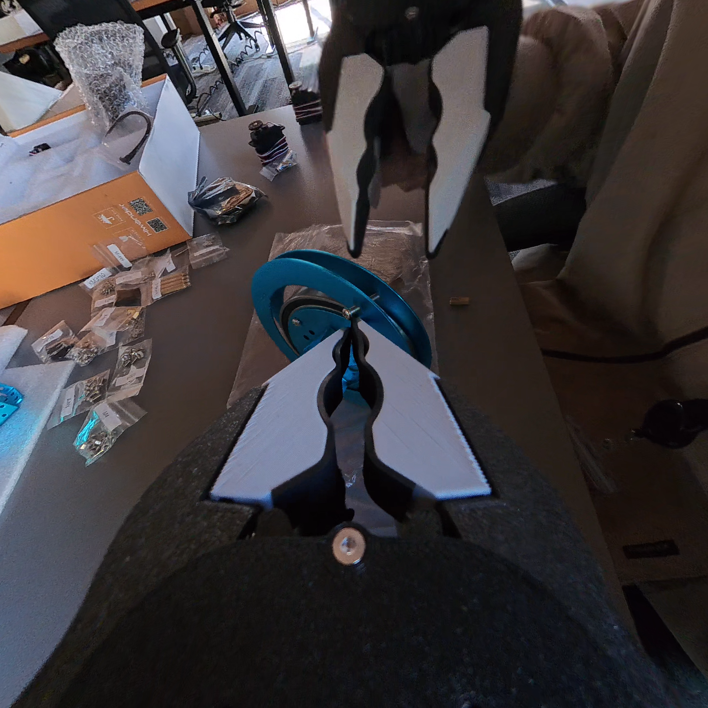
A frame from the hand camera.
Estimate the distance from the camera to point (496,191). Reply in plain English.
The distance between the lens and point (496,191) is 1.391 metres.
Report the depth value at point (207,465). Reply in plain English.
Measured from the camera, point (207,465) is 0.069 metres away.
What's the range from the camera to point (77,128)? Reply in plain English.
From the viewpoint of this photo, point (77,128) is 0.486 metres away.
Point (648,14) nearer to the lens than point (315,147)? Yes or no?
yes
What depth does the camera see point (660,334) at? Reply in plain English.
Point (660,334) lies at roughly 0.201 metres from the camera.
Less than 0.073 metres between the lens and point (304,317)? Yes or no?
no
Distance between point (304,317) and point (77,128) please
Reply in plain English.
The straight-line distance between point (304,317) and point (77,128) is 0.636 metres.
Tell me how far it is between point (315,147) and point (648,14). Reply in plain English.
The direct distance between point (315,147) and point (648,14) works out to 0.360 metres.
